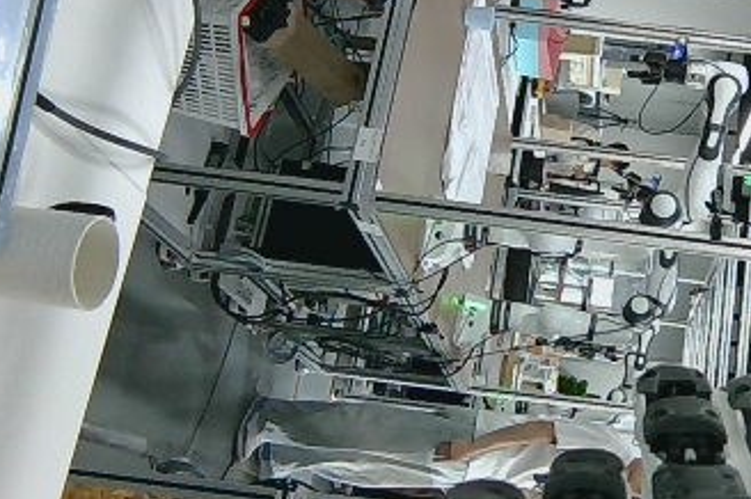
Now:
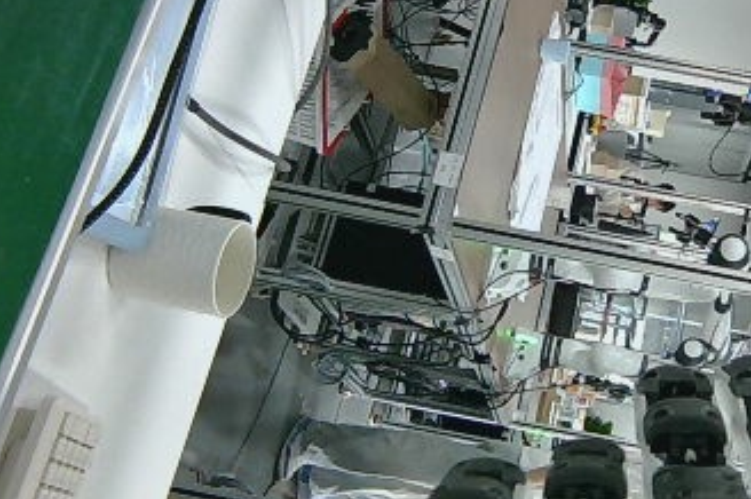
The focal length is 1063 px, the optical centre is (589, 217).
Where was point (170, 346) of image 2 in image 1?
[46, 342]
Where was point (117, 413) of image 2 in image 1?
out of view
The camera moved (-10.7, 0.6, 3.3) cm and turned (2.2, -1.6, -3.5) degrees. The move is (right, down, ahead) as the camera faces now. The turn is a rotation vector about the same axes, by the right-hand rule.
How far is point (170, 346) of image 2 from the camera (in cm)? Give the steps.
Match in image 1: (46, 342)
Lens distortion: small
With the camera's turn undone = (46, 342) rotated by (-2.2, 1.6, 3.5) degrees = (73, 349)
Disparity in x = 73 - 170 = -97 px
Pixels from centre = 73 - 589 = -516 px
Depth = (focal length * move right - pixels from centre * move ahead) / disparity = (1063 * (-10.7) - (-516) * 3.3) / (-97) = (-11374.1 - (-1702.8)) / (-97) = -9671.3 / (-97) = 99.7 cm
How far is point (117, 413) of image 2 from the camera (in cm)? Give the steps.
Match in image 1: out of view, so can't triangulate
Depth by eye: about 92.9 cm
